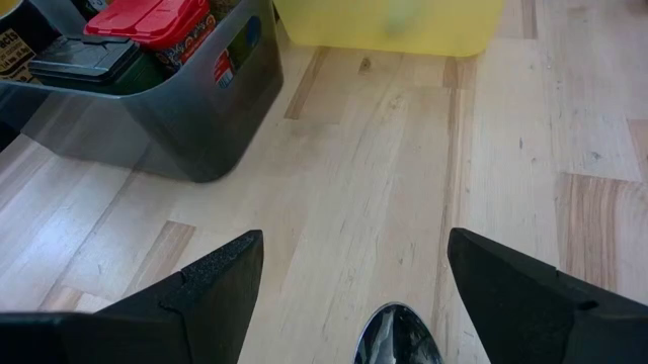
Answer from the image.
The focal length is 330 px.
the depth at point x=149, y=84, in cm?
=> 18cm
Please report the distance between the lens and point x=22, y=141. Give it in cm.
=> 27cm
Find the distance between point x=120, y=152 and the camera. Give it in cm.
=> 21cm
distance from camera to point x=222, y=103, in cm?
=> 19cm
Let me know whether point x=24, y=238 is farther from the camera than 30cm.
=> no
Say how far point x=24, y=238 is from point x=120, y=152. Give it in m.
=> 0.08m
